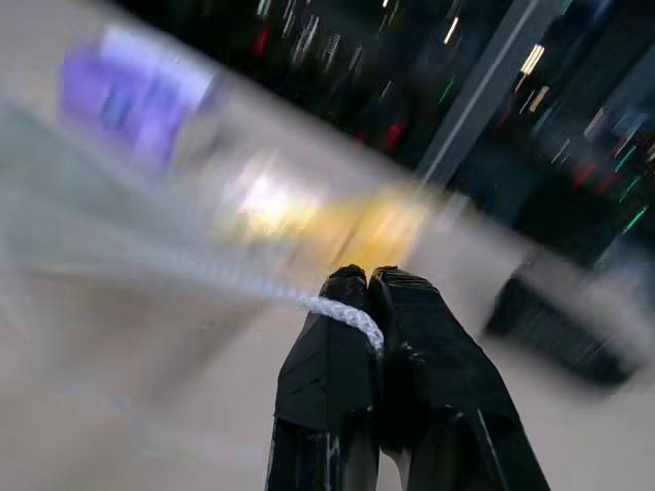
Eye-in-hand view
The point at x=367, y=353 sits sixty-two millimetres from the camera.
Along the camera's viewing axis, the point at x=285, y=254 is three hundred forty-six millimetres out.
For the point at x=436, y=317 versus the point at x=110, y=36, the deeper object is the point at x=110, y=36.
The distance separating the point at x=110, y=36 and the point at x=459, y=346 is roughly four hundred forty-nine millimetres.
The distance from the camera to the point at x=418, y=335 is sixty-three millimetres.
